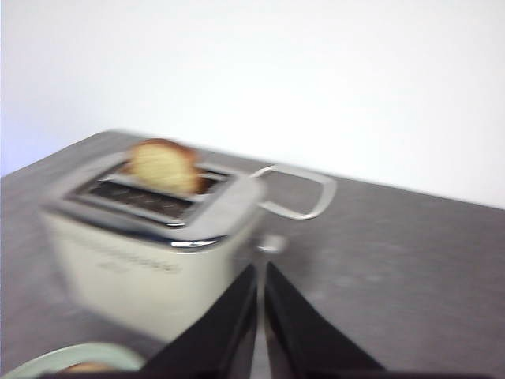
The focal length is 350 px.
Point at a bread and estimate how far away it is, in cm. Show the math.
Pixel: (162, 163)
Edge pixels: (160, 189), (173, 142)
Size in pixels = √((173 - 160)² + (189 - 142)²) = 49 px
Actual size ≈ 6.1 cm
Distance from the camera = focal length × actual size / size in pixels = 350 × 6.1 / 49 = 43.6 cm
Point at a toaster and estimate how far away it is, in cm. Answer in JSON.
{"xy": [144, 254], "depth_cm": 36.2}
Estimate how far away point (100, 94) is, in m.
0.978
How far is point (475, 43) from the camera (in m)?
0.562
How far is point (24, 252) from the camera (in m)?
0.608
